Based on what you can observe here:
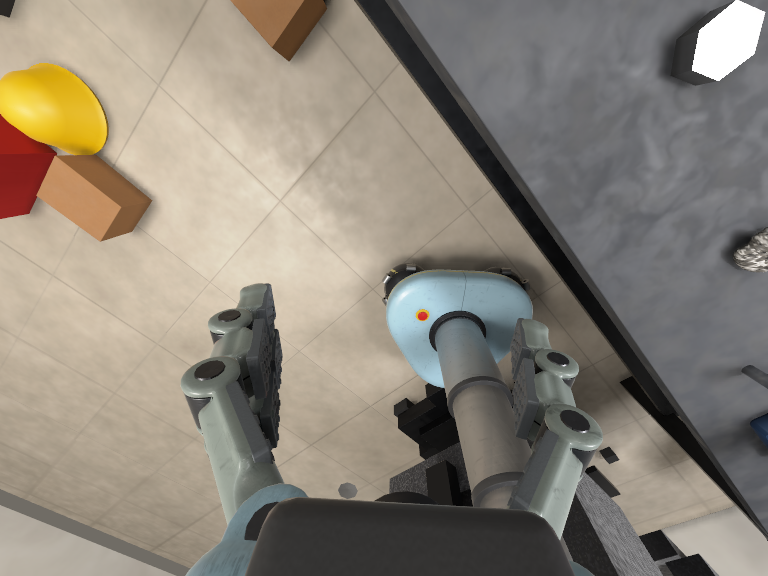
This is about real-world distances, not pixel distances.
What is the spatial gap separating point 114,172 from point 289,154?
2.140ft

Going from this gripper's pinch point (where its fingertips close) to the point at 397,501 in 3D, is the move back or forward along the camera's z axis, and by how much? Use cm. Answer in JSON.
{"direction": "back", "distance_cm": 11.1}

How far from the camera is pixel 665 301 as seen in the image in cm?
37.7

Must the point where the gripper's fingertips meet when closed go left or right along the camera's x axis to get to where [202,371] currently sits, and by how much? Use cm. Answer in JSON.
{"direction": "left", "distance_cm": 5.7}

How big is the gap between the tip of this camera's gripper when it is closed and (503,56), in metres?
0.293

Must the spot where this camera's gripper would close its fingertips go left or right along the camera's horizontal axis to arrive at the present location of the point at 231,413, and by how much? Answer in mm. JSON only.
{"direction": "left", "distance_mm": 43}

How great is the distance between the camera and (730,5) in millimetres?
234

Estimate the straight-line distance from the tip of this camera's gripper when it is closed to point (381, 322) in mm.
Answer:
1161

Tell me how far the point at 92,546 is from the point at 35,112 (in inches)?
130.80

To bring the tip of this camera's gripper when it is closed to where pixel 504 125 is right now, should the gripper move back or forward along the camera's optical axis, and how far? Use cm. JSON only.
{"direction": "forward", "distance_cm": 15.1}

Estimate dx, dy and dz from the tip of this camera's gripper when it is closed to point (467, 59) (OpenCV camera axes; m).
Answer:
(0.075, -0.239, 0.128)

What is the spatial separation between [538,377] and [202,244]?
1.343 metres

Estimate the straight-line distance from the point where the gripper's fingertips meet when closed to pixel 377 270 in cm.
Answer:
104.5

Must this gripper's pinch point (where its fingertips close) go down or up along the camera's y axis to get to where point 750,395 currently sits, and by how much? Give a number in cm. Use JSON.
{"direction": "down", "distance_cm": 14.7}

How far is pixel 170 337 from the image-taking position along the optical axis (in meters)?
1.379

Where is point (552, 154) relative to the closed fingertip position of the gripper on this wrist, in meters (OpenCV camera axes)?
(0.176, -0.164, 0.161)

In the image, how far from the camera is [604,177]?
12.36 inches

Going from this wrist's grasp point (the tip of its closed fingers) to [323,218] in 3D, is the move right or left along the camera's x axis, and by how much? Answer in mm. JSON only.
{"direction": "left", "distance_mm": 239}

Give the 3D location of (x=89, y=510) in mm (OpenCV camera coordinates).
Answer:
(-2202, 1664, 2125)

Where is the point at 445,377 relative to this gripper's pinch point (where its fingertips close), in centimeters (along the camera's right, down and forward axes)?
(16.6, 22.9, 64.7)
